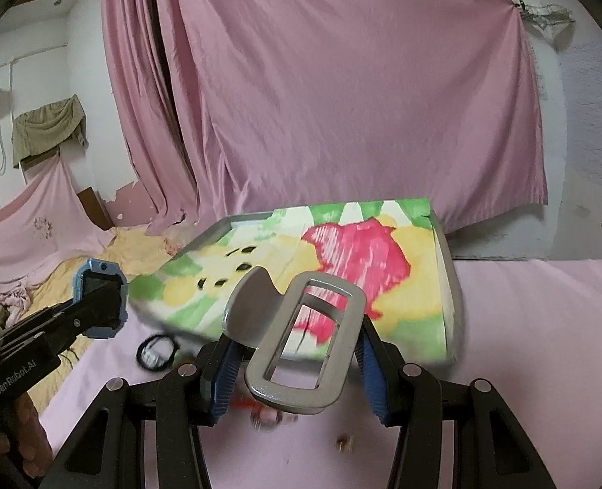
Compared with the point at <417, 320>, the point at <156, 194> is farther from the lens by 140.3 centimeters.
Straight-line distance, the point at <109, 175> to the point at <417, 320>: 242.6 centimeters.
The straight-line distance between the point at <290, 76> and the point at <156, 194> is 129.8 centimeters.
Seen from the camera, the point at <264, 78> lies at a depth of 84.8 centimeters.
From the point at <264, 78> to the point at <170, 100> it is 68.1 centimeters.
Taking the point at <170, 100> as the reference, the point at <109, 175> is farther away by 56.6 centimeters.
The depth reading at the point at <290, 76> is 82.8 centimeters.
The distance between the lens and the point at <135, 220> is 188.6 centimeters.
